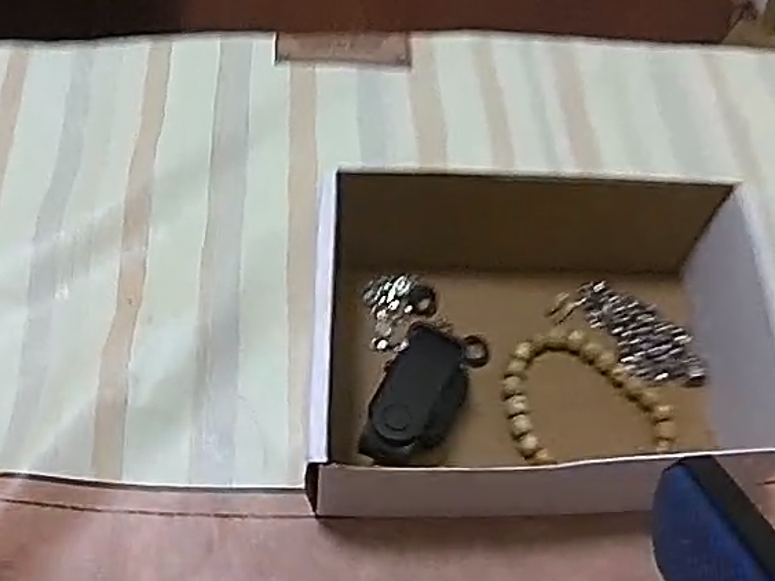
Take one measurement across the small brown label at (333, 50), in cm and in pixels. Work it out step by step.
True size ≈ 7.4 cm
Opposite edges: (275, 50), (410, 50)
Apparent size = 410 − 275 = 135 px
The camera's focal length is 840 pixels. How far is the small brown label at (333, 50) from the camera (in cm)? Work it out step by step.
Distance = focal length × true size ÷ apparent size = 840 × 7.4 ÷ 135 = 46.0 cm
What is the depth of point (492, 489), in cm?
27.3
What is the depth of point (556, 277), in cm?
37.3
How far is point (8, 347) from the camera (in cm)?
35.4
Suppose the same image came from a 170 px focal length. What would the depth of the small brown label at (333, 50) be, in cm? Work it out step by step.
Distance = focal length × true size ÷ apparent size = 170 × 7.4 ÷ 135 = 9.3 cm
